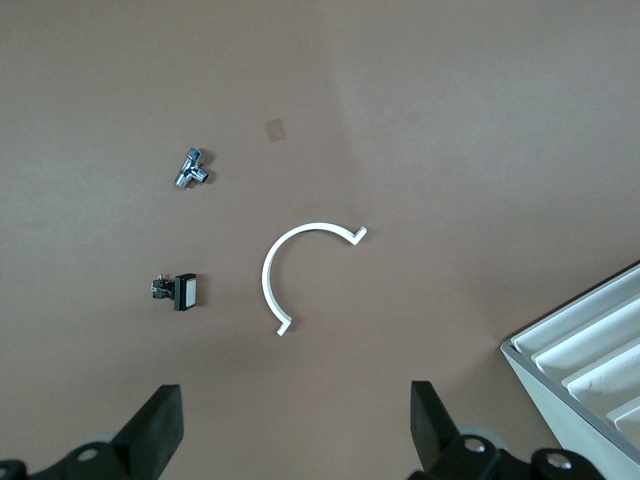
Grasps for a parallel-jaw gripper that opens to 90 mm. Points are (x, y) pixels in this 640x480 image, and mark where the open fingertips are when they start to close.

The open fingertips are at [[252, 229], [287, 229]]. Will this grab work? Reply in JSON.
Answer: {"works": false, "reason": "finger_hits_object"}

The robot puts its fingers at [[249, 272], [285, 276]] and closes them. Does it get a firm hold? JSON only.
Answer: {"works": true}

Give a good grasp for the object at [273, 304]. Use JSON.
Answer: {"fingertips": [[256, 275], [277, 278]]}

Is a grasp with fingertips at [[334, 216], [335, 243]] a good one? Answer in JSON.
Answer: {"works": true}

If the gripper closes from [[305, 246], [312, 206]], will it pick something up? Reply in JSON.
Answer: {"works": false, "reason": "off_balance"}

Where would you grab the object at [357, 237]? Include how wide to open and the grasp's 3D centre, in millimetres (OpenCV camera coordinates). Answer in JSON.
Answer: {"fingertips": [[343, 253], [346, 214]], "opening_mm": 58, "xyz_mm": [31, -15, 561]}

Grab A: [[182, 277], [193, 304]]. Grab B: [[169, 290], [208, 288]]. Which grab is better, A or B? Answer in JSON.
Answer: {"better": "B", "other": "too_narrow"}

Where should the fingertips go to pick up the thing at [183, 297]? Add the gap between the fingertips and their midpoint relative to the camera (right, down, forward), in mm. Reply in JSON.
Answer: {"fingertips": [[184, 315], [193, 265]], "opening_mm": 76, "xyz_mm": [-198, 68, 571]}

